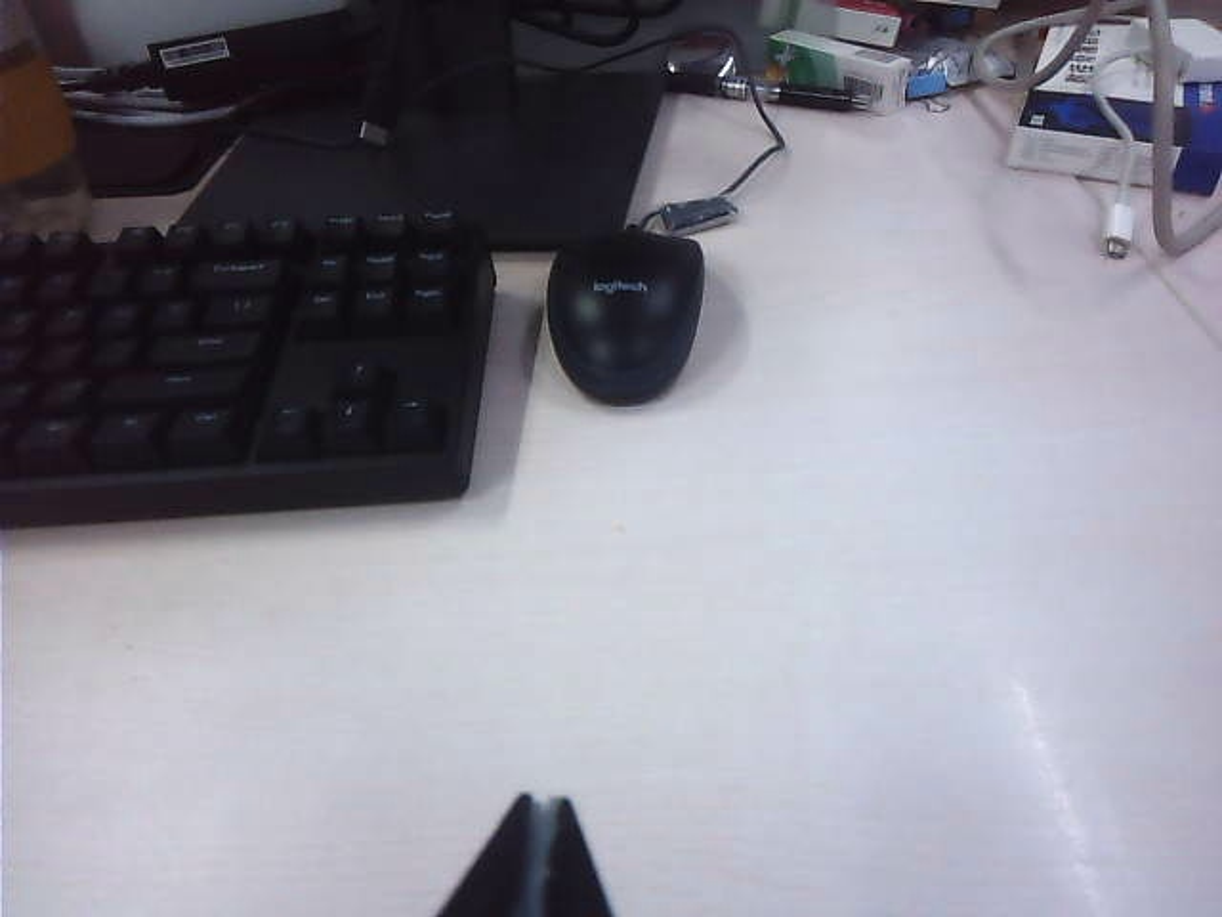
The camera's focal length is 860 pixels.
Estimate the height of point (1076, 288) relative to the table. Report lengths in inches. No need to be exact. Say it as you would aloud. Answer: zero inches
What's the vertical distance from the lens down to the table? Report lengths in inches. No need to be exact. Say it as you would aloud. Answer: eight inches
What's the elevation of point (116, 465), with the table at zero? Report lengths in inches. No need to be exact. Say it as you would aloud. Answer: one inch
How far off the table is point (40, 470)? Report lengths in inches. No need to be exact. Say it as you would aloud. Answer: one inch
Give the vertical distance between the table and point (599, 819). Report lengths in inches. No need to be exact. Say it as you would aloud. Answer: zero inches
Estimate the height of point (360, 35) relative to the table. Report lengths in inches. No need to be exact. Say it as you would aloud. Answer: two inches
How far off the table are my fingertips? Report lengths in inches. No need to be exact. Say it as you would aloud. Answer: four inches
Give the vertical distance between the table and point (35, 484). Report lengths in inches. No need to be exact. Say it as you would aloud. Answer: one inch
